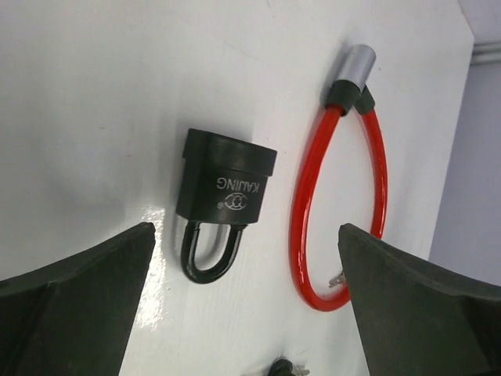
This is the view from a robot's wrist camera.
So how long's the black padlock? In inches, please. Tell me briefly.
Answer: 3.4 in end to end.
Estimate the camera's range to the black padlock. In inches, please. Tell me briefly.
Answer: I'd estimate 6.3 in.
